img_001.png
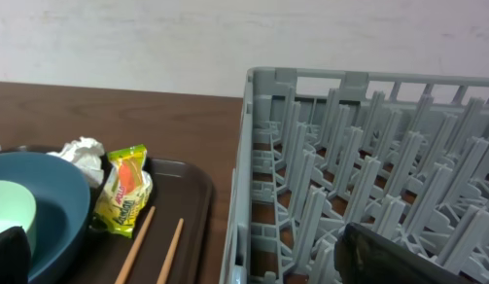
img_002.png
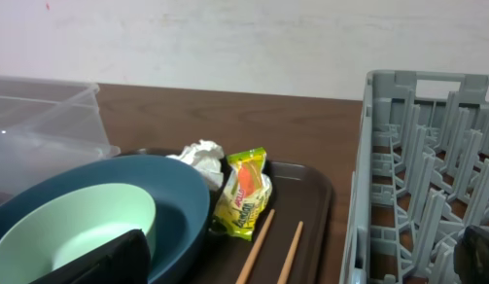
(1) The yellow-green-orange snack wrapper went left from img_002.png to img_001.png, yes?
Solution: yes
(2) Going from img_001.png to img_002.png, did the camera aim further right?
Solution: no
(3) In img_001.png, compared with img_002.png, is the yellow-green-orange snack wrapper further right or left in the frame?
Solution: left
